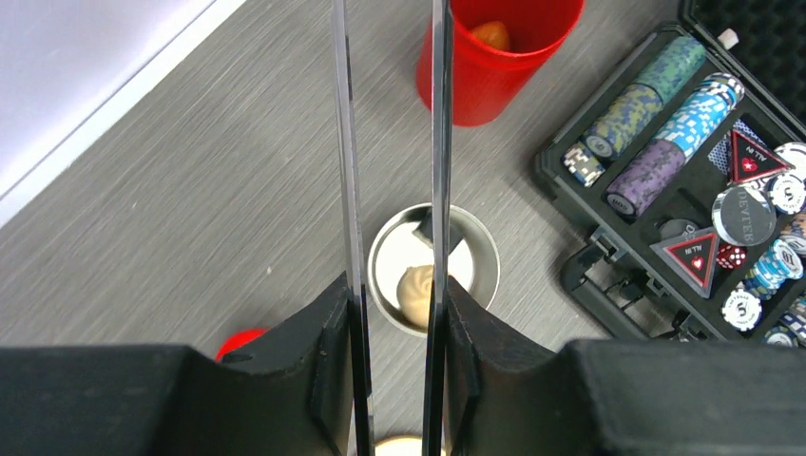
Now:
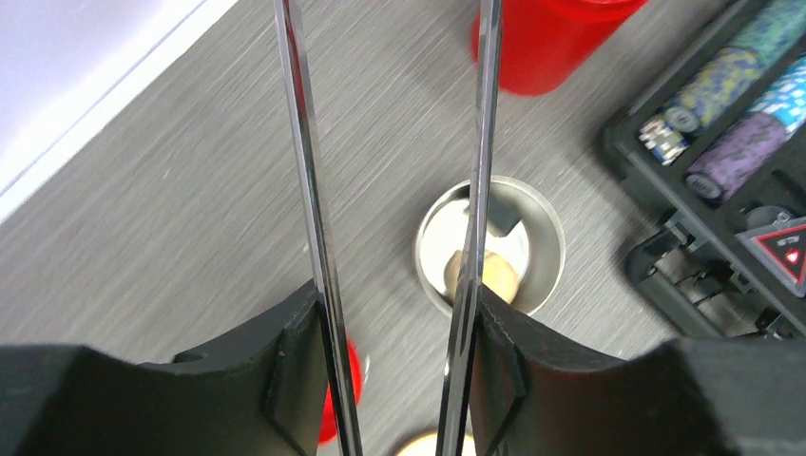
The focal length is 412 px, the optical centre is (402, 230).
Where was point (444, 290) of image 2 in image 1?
[397, 305]
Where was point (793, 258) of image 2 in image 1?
[698, 265]
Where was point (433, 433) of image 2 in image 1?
[397, 438]
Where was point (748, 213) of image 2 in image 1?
[661, 226]
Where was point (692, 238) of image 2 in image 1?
[613, 250]
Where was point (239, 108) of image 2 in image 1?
[204, 142]
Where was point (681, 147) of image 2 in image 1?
[599, 171]
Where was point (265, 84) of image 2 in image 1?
[228, 119]
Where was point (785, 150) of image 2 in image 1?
[686, 171]
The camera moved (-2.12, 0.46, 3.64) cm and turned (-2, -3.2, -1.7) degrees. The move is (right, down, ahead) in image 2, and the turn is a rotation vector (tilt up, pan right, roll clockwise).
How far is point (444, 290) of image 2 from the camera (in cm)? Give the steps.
Match in image 1: (397, 305)
Lens distortion: small
With the camera's turn undone = (397, 305) rotated by (2, 3.2, 1.7) degrees = (418, 290)
Shift in x = 418 − 444 = -26 px
Pixels from centre = 418 − 402 = 16 px
Depth = (focal length × move right − pixels from centre × move ahead) ÷ shift = (412 × (-2.12) − 16 × 3.64) ÷ (-26) = (-873.44 − 58.24) ÷ (-26) = -931.68 ÷ (-26) = 35.8 cm
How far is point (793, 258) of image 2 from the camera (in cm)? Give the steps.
Match in image 1: (698, 265)
Lens distortion: small
With the camera's turn undone = (698, 265) rotated by (2, 3.2, 1.7) degrees = (732, 261)
Shift in x = 732 − 793 = -61 px
Pixels from centre = 732 − 402 = 330 px
Depth = (focal length × move right − pixels from centre × move ahead) ÷ shift = (412 × (-2.12) − 330 × 3.64) ÷ (-61) = (-873.44 − 1201.2) ÷ (-61) = -2074.64 ÷ (-61) = 34.0 cm
